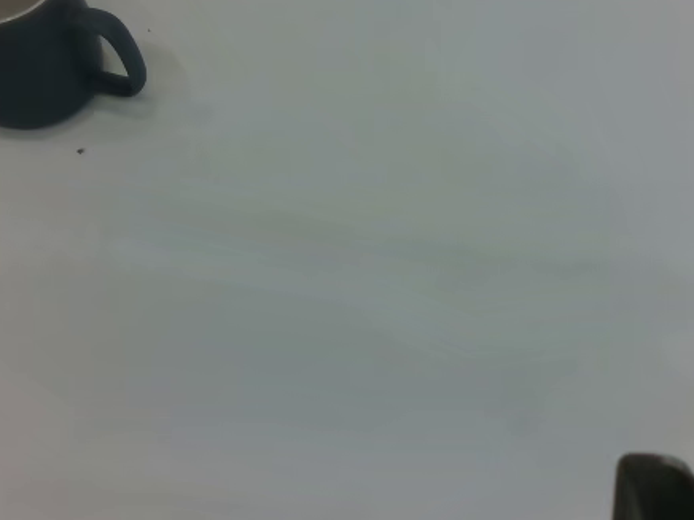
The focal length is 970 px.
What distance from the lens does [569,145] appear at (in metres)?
0.572

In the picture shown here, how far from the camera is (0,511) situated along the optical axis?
0.468 m

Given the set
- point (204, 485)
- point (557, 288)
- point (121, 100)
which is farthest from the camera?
point (121, 100)

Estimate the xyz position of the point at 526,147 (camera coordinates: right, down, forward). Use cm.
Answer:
(10.6, -6.7, 57.2)

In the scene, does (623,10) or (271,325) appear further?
(623,10)

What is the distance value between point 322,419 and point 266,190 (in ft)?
0.476

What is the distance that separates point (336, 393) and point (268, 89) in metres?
0.207

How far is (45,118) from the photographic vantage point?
57.4cm

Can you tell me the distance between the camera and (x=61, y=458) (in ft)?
1.576

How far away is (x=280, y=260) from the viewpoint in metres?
0.536

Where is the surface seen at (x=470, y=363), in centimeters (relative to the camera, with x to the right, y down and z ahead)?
(6.4, 5.4, 50.2)

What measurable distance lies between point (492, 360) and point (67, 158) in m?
0.274

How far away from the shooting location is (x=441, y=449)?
0.478 metres

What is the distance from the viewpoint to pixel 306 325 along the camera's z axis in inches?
20.29

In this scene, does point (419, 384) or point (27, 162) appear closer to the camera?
point (419, 384)

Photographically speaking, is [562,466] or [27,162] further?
[27,162]

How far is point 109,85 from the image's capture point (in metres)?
0.579

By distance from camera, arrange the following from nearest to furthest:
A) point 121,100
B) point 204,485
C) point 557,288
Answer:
point 204,485
point 557,288
point 121,100

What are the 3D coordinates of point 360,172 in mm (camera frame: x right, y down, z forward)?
(8, -51, 566)

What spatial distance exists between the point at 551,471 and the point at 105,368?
9.11 inches

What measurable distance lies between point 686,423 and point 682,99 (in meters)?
0.212

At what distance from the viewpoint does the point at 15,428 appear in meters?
0.489
